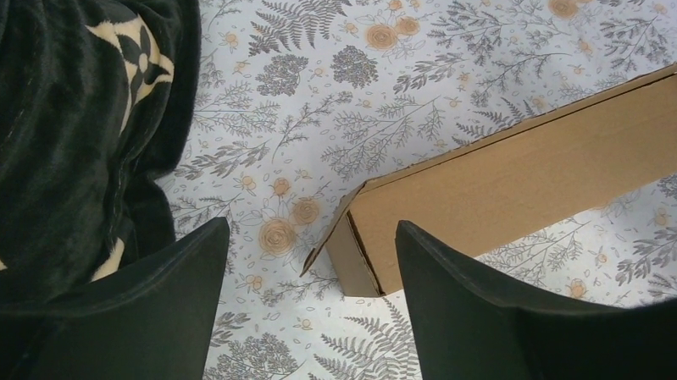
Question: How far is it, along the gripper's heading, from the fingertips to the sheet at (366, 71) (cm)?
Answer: Approximately 31.7 cm.

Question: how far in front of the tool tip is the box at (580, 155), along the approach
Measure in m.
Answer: That'd be 0.079 m.

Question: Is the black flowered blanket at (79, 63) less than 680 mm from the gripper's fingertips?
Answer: yes

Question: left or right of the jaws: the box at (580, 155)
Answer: Right, I think.

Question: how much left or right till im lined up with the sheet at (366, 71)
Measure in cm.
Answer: Roughly 6.1 cm right.

